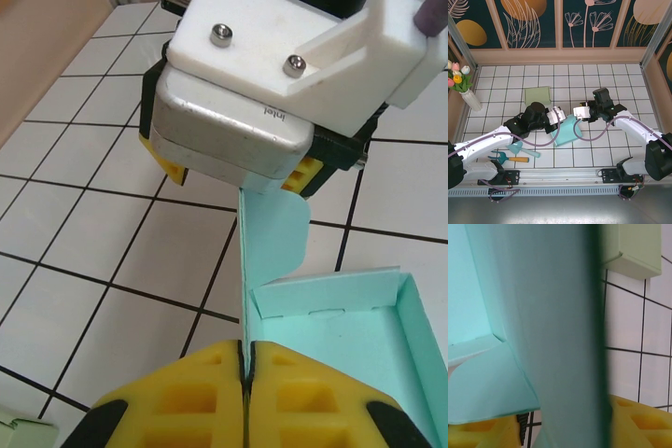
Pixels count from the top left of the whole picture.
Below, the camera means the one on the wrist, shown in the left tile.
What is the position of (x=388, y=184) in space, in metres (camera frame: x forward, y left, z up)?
(0.313, -0.142, 0.034)

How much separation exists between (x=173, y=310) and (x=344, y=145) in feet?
0.82

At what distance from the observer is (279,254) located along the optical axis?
0.720 ft

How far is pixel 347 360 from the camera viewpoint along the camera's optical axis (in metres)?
0.25

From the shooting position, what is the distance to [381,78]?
0.08 meters

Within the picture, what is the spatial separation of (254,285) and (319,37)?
0.568 ft

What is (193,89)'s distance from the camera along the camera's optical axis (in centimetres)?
9.0

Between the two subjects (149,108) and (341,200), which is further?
(341,200)

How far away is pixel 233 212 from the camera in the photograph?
1.153 feet

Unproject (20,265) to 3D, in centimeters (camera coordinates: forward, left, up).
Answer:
(40.3, 21.7, -4.5)

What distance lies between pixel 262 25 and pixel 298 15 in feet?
0.04

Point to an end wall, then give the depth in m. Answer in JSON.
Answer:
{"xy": [337, 297], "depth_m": 0.256}

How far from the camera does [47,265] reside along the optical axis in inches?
15.41

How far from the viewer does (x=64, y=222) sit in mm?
418

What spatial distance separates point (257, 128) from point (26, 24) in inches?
25.90

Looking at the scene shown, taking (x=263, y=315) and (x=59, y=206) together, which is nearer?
(x=263, y=315)

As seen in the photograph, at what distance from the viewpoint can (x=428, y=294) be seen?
255 millimetres

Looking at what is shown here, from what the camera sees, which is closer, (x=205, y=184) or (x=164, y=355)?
(x=164, y=355)
